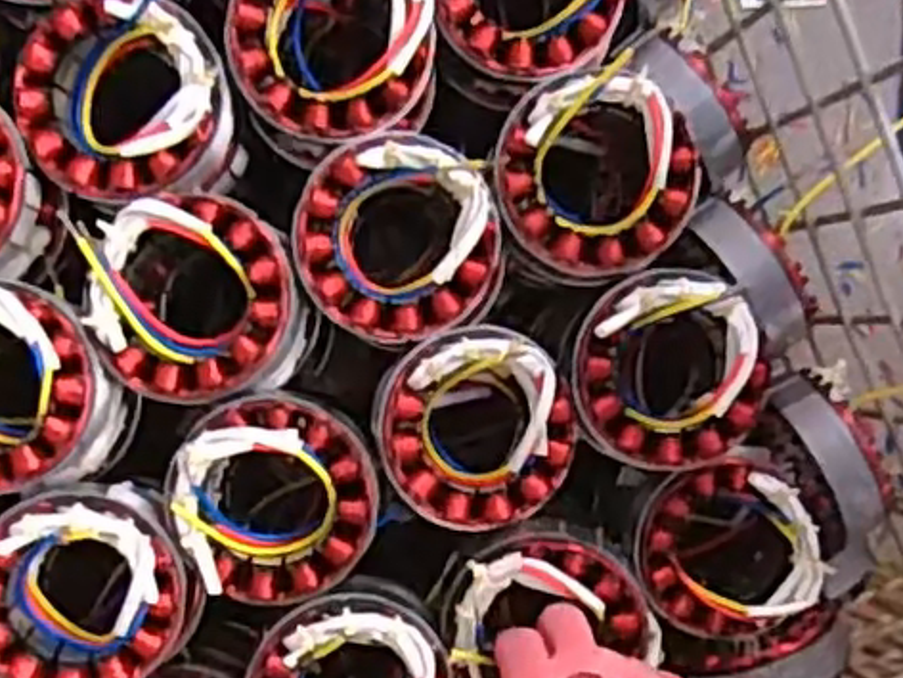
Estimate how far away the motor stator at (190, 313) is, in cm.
50.0
